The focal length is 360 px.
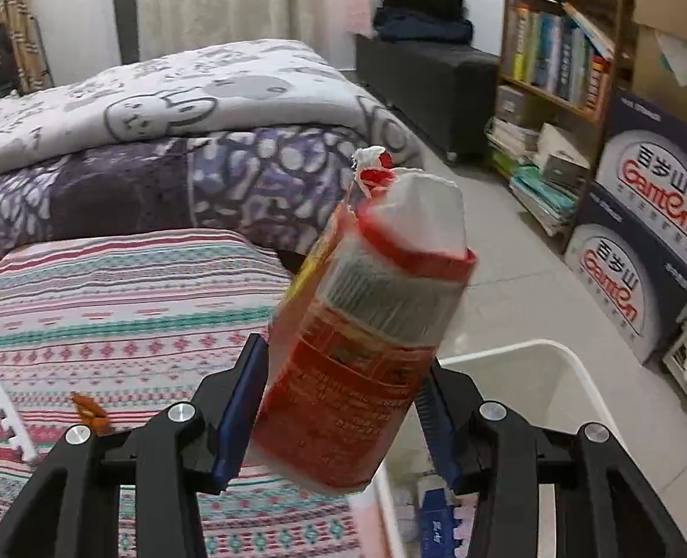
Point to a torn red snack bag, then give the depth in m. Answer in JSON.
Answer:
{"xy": [368, 353], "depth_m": 0.089}

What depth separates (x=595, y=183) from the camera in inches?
26.32

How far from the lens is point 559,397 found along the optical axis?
0.326 m

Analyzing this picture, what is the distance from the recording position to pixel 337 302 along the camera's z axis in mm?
90

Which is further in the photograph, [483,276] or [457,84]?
[457,84]

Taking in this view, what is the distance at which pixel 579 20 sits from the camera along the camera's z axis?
22.56 inches

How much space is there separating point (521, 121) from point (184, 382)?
1.099m

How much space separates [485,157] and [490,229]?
0.390 metres

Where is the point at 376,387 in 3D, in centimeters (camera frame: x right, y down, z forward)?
(0.9, 2.8, 9.1)

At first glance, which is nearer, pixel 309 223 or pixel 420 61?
pixel 309 223

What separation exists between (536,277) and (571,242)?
0.458 feet

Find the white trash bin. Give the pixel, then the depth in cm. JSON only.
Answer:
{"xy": [574, 383], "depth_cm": 30.5}

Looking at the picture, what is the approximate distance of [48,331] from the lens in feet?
1.040

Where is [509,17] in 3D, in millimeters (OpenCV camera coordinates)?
(518, -788, 814)

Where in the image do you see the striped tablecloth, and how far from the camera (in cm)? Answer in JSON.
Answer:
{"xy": [108, 311], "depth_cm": 34.8}

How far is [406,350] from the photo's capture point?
0.089 metres

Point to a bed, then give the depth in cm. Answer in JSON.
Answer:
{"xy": [138, 140], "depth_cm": 50.0}

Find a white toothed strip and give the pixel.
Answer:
(10,414)

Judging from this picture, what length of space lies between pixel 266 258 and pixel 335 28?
7.323 ft

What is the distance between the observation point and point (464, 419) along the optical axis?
0.080 m

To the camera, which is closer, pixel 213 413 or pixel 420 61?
pixel 213 413

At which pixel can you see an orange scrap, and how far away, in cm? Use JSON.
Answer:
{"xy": [88, 408], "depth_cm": 24.9}

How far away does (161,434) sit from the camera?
0.221 ft
